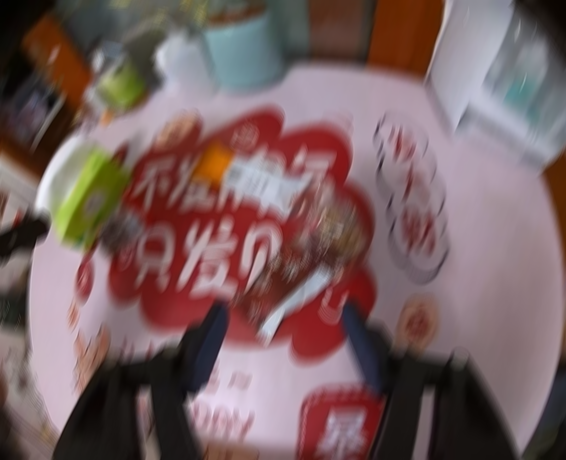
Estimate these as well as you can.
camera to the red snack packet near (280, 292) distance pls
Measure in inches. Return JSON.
{"estimate_in": 7.4}
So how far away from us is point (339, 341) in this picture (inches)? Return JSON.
{"estimate_in": 7.2}
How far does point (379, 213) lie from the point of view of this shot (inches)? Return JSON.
{"estimate_in": 8.6}
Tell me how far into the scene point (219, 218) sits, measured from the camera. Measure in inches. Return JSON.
{"estimate_in": 9.2}
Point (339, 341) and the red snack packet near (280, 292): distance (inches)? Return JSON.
{"estimate_in": 2.9}
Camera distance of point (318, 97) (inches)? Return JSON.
{"estimate_in": 11.2}
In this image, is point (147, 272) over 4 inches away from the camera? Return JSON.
{"estimate": true}
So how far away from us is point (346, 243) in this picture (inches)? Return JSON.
{"estimate_in": 7.3}
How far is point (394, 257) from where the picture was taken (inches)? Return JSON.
{"estimate_in": 8.0}
